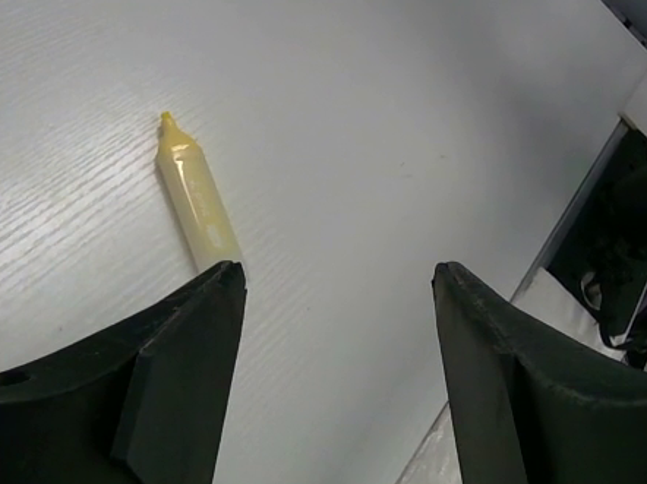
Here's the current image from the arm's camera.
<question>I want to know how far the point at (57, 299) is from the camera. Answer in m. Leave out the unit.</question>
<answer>0.264</answer>
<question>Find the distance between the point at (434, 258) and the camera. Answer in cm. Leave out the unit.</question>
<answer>35.6</answer>
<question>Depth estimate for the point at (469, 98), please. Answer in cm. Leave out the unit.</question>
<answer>42.3</answer>
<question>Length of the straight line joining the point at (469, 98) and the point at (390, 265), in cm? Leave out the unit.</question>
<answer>16.4</answer>
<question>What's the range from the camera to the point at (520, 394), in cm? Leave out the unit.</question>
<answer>7.2</answer>
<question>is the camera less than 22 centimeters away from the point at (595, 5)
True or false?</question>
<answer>false</answer>
